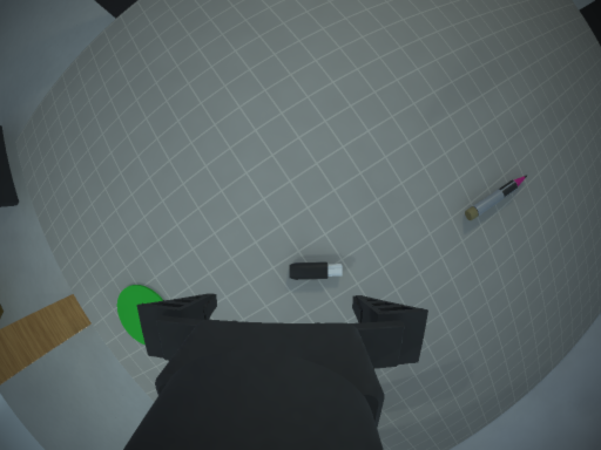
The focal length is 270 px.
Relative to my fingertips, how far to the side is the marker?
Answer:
The left-right offset of the marker with respect to the end effector is 9.4 in to the right.
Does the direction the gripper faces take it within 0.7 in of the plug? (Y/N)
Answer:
N.
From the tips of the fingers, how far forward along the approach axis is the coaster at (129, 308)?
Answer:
Only counting the approach direction, the coaster is forward of the fingertip plane by 5.1 in.
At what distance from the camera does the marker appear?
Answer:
The photo places the marker at a depth of 10.4 in.
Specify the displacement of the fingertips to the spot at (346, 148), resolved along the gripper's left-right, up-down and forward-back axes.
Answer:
To bring the fingertips to the spot at (346, 148), the gripper must move 2.3 in to the right, 4.5 in up and 5.1 in forward.
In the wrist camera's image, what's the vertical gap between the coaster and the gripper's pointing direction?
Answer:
In the gripper frame, the vertical correction needed to align with the coaster is 3.2 in down.
